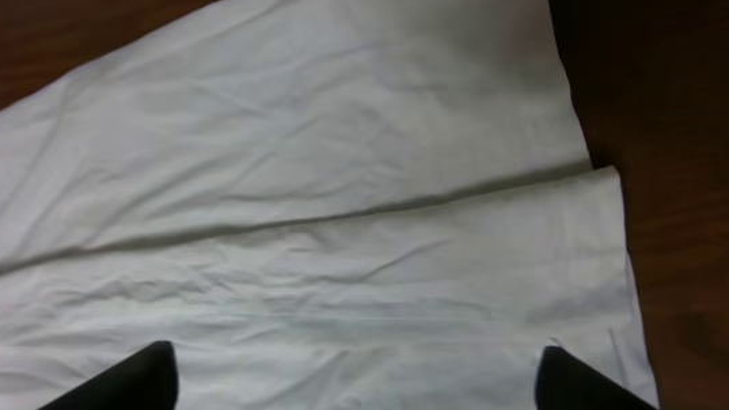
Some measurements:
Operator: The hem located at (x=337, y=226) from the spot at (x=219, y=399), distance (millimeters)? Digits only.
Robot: 147
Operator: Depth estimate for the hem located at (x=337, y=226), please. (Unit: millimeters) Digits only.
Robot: 266
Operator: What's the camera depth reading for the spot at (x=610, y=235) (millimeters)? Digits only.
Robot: 228
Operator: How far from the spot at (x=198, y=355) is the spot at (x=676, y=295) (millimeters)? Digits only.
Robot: 286
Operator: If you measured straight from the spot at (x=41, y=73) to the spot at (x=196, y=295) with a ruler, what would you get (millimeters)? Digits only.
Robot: 204
